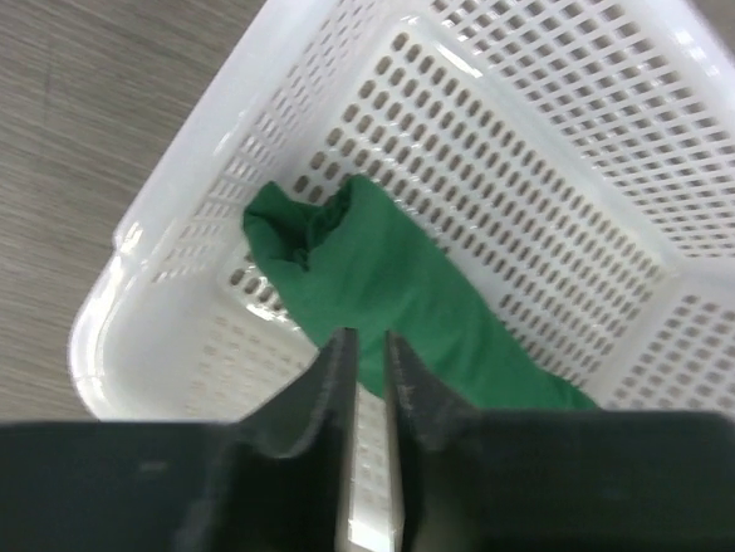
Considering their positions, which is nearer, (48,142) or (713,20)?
(48,142)

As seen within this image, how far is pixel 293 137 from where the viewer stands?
246 mm

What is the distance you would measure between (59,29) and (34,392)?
190 mm

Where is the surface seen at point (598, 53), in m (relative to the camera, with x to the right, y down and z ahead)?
(0.107, -0.103, 0.224)

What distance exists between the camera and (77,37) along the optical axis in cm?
24.0

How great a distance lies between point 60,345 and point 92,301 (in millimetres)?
131

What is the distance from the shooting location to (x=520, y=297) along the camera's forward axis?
329 millimetres

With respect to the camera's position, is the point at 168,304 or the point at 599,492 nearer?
the point at 599,492

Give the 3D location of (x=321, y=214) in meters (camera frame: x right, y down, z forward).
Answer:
(-0.023, -0.030, 0.246)

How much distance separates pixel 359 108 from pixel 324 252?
102mm

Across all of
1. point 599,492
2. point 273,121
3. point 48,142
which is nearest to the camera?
point 599,492

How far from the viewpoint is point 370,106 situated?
10.76 inches

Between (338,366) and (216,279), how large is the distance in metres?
0.187

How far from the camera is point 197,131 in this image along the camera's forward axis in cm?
16.7

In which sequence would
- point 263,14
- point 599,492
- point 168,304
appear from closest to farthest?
point 599,492 < point 263,14 < point 168,304

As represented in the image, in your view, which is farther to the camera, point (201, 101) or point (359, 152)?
point (359, 152)

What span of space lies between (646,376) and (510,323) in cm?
10.2

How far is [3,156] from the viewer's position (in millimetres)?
245

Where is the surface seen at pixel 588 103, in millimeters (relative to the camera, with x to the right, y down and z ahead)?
(118, -92, 260)

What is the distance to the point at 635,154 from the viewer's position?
10.78 inches

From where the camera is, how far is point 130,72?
24.8 cm

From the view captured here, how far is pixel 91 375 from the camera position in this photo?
174mm

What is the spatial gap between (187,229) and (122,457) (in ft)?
0.544
